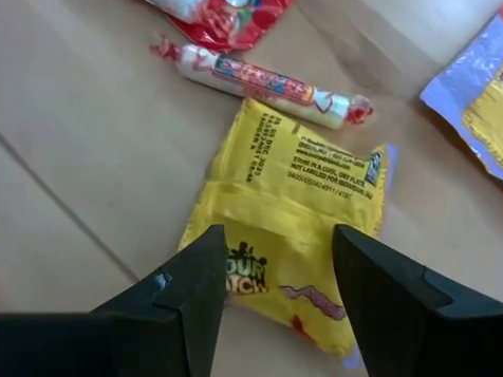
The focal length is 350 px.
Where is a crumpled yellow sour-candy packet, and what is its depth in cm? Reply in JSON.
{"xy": [292, 245], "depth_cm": 10.6}
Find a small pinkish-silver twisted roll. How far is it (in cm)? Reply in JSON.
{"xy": [258, 77], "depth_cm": 12.3}
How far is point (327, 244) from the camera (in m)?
0.109
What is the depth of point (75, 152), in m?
0.124
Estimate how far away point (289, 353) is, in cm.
12.0
